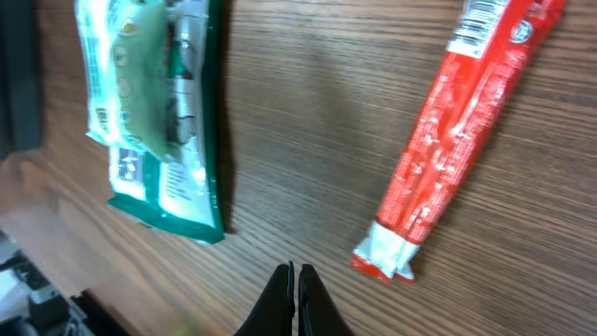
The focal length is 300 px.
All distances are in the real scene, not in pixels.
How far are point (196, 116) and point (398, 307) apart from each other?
170 millimetres

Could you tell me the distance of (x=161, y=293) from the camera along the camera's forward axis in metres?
0.299

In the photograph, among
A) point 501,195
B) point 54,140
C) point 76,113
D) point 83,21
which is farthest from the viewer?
point 54,140

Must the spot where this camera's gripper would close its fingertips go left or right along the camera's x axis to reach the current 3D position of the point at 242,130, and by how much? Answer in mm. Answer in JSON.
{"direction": "left", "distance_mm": 35}

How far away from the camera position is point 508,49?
10.9cm

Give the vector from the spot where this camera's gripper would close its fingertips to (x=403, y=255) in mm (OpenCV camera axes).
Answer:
(51, 7, 48)

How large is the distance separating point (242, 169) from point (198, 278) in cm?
11.8

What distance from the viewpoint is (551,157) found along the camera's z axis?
0.392ft

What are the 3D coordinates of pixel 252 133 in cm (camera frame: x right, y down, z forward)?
(-2.9, -2.2, 20.1)

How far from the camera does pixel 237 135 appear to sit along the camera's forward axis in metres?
0.209

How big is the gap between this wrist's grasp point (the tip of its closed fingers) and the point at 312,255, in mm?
99

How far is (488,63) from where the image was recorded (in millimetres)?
112

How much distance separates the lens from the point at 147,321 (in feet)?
1.065

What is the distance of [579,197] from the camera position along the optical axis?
117 millimetres

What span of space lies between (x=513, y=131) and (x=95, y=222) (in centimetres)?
40.7

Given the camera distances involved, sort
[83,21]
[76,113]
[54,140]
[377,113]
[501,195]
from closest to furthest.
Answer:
[501,195]
[377,113]
[83,21]
[76,113]
[54,140]

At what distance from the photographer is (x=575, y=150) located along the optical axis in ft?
0.379

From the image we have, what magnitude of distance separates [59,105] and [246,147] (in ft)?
0.959

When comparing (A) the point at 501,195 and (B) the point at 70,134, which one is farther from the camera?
(B) the point at 70,134

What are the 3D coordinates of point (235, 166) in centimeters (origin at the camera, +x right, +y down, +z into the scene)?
(-4.2, 0.0, 21.4)

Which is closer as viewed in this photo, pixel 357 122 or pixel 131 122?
pixel 357 122

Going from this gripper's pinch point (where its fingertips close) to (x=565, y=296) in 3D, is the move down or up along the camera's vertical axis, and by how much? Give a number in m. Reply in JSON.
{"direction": "down", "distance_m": 0.019}

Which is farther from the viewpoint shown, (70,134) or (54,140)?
(54,140)

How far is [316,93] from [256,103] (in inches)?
1.75

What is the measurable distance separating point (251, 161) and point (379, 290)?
0.112 meters

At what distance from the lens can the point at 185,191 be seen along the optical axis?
22.8 centimetres

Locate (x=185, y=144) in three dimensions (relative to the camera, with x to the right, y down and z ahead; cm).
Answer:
(-7.8, -1.6, 21.3)
